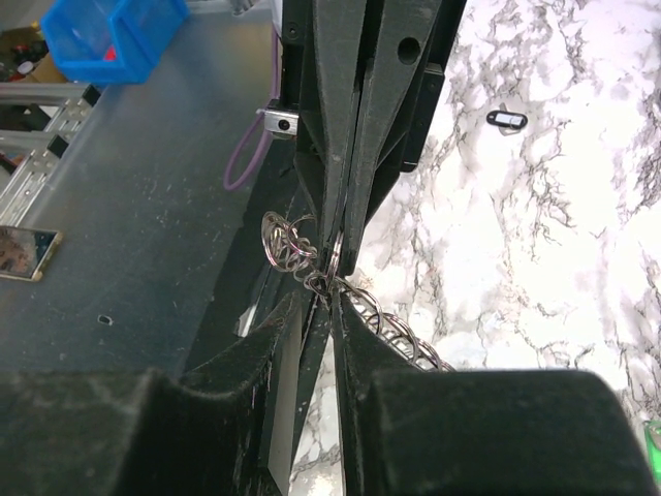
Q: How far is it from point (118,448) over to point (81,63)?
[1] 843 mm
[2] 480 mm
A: 1
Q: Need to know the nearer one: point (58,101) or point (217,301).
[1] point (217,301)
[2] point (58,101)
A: 1
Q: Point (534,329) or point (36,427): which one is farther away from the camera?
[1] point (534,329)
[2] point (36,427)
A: 1
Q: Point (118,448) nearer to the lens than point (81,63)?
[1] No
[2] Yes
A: 2
